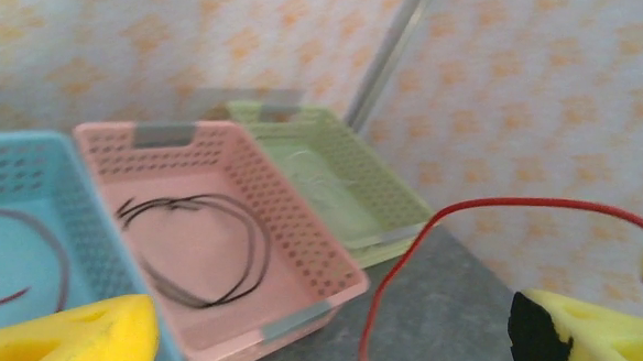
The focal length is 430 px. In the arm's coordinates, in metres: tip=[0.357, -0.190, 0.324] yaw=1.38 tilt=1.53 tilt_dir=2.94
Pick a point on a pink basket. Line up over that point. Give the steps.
Pink basket: at (298, 230)
Going straight down, the gripper lands: below the image
Error right in the image ~ 0.069 m
Error up in the image ~ 0.345 m
Image right, in the arm's axes = (cos(yaw), sin(yaw)) = (cos(1.38), sin(1.38)) = (0.190, 0.982)
Image up, in the arm's axes = (-sin(yaw), cos(yaw)) = (-0.982, 0.190)
Move = error right * image right + error up * image up = 0.069 * (0.190, 0.982) + 0.345 * (-0.982, 0.190) = (-0.326, 0.133) m
New position = tip + move = (0.357, -0.190) + (-0.326, 0.133) = (0.031, -0.057) m
Length of the move = sqrt((-0.326)**2 + 0.133**2) = 0.352 m
Already lined up (within 0.02 m)? 0.352 >= 0.02, so no
